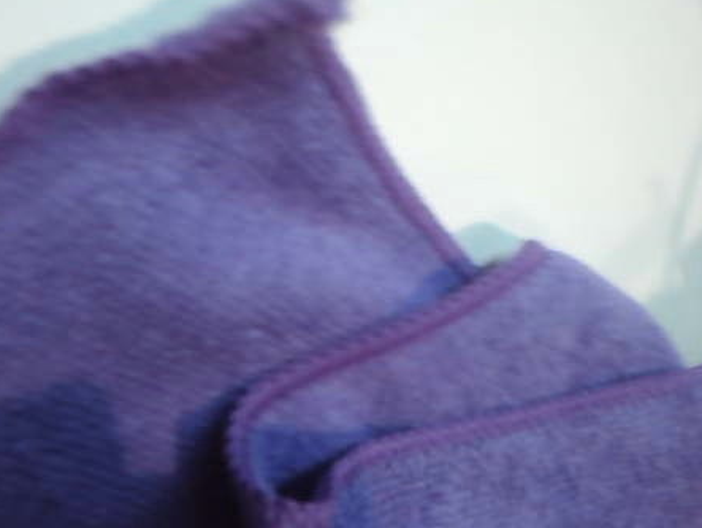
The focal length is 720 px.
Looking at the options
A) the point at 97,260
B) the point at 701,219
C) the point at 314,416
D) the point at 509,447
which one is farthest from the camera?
the point at 701,219

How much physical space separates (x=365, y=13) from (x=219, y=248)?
0.172 feet

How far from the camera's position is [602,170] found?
6.90 inches

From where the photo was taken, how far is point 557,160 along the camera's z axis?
6.46 inches

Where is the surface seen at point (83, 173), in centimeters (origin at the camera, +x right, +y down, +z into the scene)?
(-3.4, -1.1, 9.1)

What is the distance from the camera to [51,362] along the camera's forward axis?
0.304 ft

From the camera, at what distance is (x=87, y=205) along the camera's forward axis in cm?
9.2

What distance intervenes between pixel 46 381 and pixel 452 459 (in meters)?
0.072

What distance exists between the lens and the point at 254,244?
0.350 ft

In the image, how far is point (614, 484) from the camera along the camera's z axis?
15.7 centimetres

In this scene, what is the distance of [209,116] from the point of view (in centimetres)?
10.0

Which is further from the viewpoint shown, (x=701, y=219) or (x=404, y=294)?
(x=701, y=219)

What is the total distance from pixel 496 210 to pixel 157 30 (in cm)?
8.0

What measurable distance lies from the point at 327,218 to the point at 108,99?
0.125 feet

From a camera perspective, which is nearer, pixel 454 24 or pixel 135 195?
pixel 135 195

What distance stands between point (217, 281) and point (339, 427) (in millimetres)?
33

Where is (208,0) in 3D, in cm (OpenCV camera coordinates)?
(-2.1, -4.0, 10.9)

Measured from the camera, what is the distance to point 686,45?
0.630 feet

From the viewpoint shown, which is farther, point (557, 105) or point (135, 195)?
point (557, 105)

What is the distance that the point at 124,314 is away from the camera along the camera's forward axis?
9.7 cm

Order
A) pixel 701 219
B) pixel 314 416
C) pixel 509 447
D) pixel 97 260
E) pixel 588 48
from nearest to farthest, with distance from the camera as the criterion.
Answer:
1. pixel 97 260
2. pixel 314 416
3. pixel 509 447
4. pixel 588 48
5. pixel 701 219

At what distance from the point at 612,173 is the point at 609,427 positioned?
6.3cm

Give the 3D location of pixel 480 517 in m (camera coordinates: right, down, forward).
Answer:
(0.025, 0.048, 0.137)
